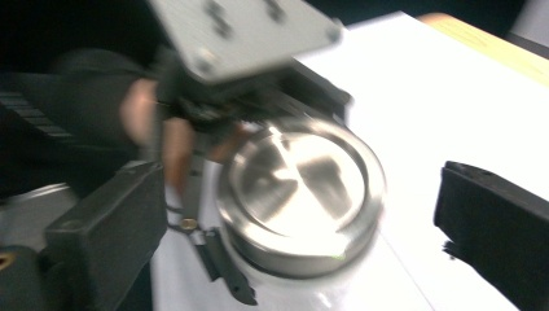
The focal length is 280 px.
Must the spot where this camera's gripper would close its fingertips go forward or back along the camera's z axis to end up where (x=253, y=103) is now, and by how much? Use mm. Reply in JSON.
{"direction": "forward", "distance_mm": 33}

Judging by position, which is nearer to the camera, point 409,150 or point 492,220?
point 492,220

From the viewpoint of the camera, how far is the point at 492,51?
436 mm

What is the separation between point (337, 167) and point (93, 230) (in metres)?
0.10

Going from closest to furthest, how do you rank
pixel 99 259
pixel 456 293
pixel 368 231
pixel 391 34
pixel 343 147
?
pixel 99 259 < pixel 368 231 < pixel 343 147 < pixel 456 293 < pixel 391 34

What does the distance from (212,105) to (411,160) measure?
9.74 inches

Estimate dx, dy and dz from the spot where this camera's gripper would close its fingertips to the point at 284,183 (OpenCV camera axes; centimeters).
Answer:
(-0.5, 0.5, 0.8)

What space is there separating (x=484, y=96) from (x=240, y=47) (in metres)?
0.39

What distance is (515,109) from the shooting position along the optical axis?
341 mm

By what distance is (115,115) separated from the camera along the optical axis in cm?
21.9

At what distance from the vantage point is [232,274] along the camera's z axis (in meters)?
0.13

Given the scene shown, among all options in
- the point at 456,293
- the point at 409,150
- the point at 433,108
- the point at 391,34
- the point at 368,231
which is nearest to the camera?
the point at 368,231

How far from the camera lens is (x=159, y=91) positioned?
0.14 meters

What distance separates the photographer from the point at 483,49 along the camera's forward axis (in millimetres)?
439

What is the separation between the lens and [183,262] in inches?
9.94

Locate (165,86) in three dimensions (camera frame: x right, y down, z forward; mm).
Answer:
(-52, -33, 134)

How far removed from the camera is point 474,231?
7.8cm

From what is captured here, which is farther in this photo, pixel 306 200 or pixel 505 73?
pixel 505 73

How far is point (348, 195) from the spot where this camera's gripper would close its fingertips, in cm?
2.5

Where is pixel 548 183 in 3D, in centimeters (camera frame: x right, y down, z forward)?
(26.4, 2.7, 27.0)

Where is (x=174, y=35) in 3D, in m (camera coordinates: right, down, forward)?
(-0.033, -0.040, 0.093)

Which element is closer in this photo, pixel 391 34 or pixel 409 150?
pixel 409 150

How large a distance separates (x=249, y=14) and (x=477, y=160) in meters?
0.30

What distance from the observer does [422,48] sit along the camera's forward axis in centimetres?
45.0

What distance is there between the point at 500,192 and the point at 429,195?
22.5 centimetres

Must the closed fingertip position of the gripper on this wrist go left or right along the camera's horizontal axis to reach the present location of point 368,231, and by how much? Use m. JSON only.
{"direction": "right", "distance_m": 0.028}
